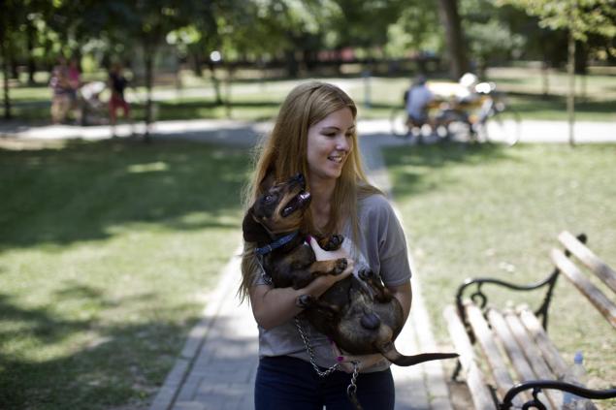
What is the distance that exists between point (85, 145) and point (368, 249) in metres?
16.2

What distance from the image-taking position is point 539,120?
20484mm

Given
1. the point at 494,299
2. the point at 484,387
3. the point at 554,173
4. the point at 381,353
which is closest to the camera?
the point at 381,353

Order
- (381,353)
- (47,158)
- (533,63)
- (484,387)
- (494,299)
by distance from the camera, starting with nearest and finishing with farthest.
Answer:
(381,353)
(484,387)
(494,299)
(47,158)
(533,63)

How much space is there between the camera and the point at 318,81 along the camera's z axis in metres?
2.75

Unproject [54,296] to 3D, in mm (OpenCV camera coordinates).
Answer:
(-2428, 874, 7141)

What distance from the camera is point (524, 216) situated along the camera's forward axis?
31.1ft

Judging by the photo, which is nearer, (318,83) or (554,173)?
(318,83)

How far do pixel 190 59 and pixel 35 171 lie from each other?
5606 cm

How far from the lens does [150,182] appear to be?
13.0 m

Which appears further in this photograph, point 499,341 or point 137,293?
point 137,293

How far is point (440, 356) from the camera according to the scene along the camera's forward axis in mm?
2564

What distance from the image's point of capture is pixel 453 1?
26.3m

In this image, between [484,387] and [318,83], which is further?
[484,387]

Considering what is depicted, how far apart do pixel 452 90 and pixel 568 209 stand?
858 centimetres

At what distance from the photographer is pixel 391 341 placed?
100 inches

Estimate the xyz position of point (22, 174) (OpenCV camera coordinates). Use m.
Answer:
(-5.27, -0.56, 13.76)

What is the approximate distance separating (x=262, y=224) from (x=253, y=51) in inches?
1090

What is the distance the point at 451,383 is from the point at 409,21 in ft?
137

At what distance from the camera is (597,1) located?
11523mm

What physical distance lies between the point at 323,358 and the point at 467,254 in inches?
217

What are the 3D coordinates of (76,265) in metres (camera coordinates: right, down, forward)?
(-2.54, 0.66, 8.16)

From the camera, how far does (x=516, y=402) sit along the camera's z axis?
12.4 feet
